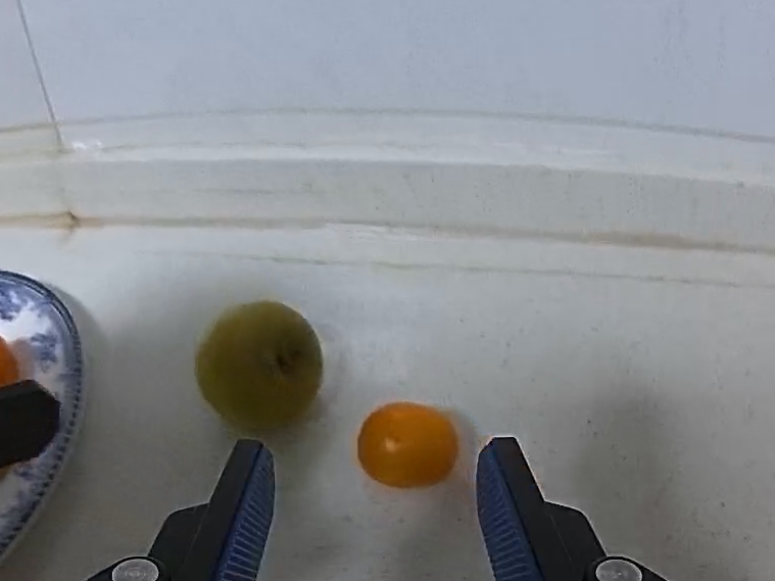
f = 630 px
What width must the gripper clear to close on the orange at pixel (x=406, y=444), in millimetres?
~37 millimetres

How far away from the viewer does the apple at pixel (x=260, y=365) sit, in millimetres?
~221 millimetres

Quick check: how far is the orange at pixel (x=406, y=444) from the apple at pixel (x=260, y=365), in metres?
~0.059 metres

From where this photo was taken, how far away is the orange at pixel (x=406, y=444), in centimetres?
~21.0 centimetres

